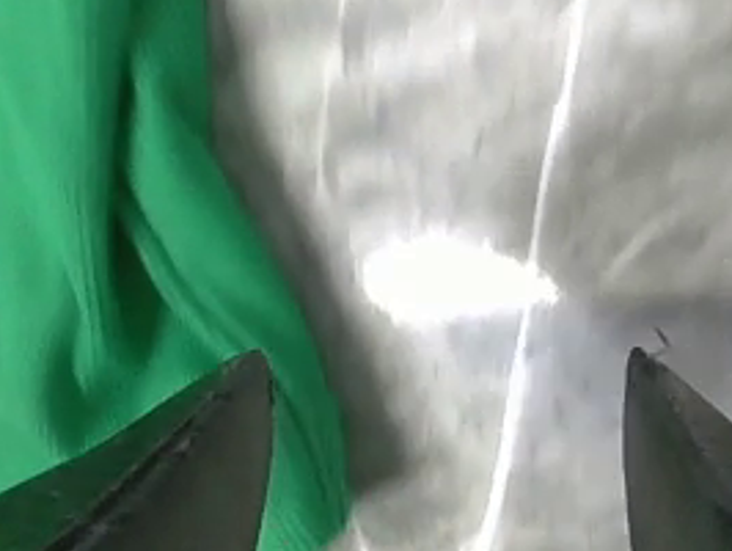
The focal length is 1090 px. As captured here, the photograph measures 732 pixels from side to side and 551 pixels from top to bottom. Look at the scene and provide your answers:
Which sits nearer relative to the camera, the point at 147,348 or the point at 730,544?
the point at 730,544

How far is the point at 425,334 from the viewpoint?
0.611 feet

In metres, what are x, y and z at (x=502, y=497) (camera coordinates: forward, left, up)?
(0.188, -0.024, -0.038)

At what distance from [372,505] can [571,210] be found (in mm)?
73

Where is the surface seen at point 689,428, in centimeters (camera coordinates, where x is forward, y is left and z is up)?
(11.2, -3.4, -1.6)

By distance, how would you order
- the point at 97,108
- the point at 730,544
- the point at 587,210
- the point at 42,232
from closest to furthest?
1. the point at 730,544
2. the point at 587,210
3. the point at 97,108
4. the point at 42,232

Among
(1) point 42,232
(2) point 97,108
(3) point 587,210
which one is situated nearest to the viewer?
(3) point 587,210

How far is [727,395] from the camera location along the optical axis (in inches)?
6.30

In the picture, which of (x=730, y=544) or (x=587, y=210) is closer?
(x=730, y=544)

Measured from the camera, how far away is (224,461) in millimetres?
128

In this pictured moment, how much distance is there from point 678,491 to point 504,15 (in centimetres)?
8.4

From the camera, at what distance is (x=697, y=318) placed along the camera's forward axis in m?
0.159

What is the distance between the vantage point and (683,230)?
0.512ft

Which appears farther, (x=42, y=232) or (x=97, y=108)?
(x=42, y=232)

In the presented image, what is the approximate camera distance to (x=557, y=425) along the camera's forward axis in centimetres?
17.7

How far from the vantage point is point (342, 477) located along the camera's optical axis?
0.198m

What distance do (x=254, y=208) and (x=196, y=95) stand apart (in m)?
0.023

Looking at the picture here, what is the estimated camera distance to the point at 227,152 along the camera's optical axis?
19.7 centimetres

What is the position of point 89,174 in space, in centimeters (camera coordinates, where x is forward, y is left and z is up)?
(18.7, 4.6, 1.7)

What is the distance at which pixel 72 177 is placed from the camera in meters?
0.189

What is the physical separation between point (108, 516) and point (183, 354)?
0.106 meters
